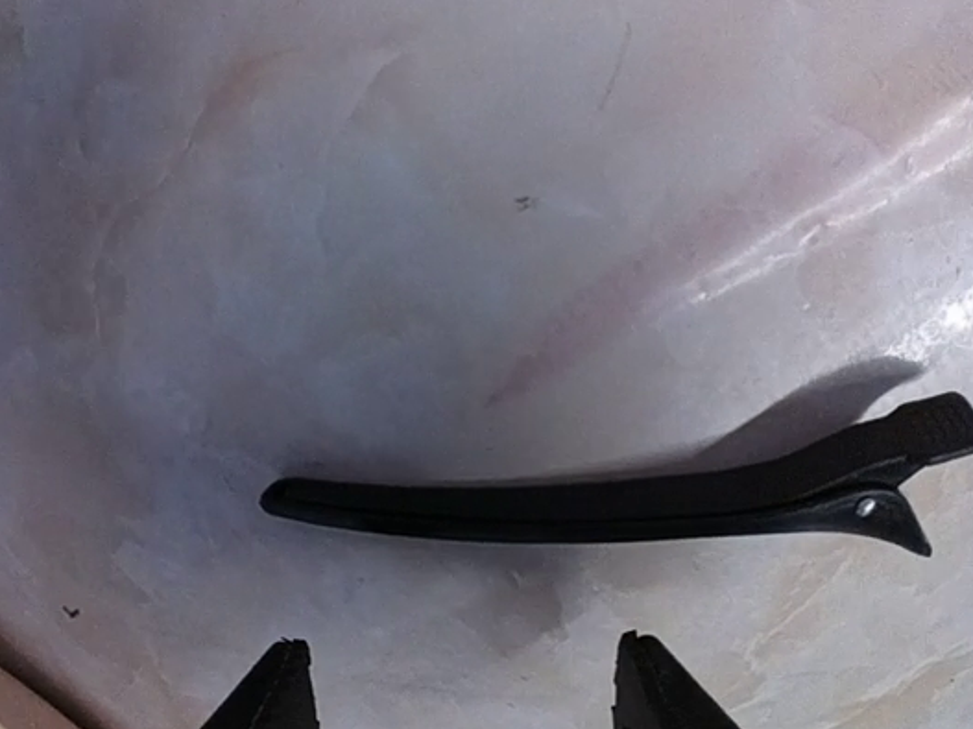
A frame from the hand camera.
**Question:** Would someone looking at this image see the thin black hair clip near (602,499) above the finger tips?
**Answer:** Yes.

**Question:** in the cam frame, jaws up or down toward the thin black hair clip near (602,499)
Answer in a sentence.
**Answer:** Aiming the end effector at the thin black hair clip near (602,499) requires, in the camera image, a move up.

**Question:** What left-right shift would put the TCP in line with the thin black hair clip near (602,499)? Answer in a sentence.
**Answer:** The side-to-side move that centers the gripper on the thin black hair clip near (602,499) is 0.022 m right.

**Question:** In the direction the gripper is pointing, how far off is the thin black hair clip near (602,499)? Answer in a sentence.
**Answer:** Depth-wise, along the approach, the thin black hair clip near (602,499) lies in front of the fingers by 0.017 m.

